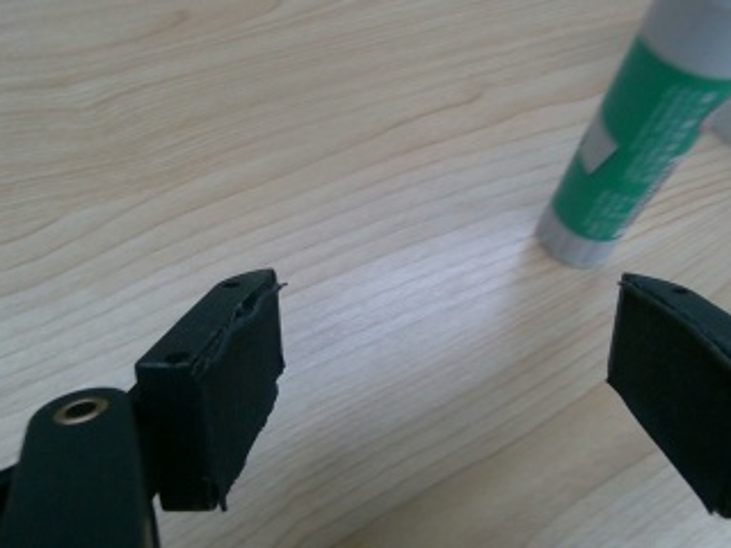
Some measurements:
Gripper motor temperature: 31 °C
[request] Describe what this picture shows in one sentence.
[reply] Two black gripper fingers are over a light wood-grain surface, with a green-labelled tube that looks like a glue stick at the upper right and a bit of a greyish object at the right edge.
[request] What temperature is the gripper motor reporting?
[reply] 31 °C
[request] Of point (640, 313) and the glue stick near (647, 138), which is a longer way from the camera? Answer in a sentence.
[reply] That's the glue stick near (647, 138).
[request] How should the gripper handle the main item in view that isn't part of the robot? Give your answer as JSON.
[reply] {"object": "green and grey tube", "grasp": "close the fingers on opposite sides of the tube's body", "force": "gentle but firm", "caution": "it is round, so avoid knocking it and making it roll or tip"}
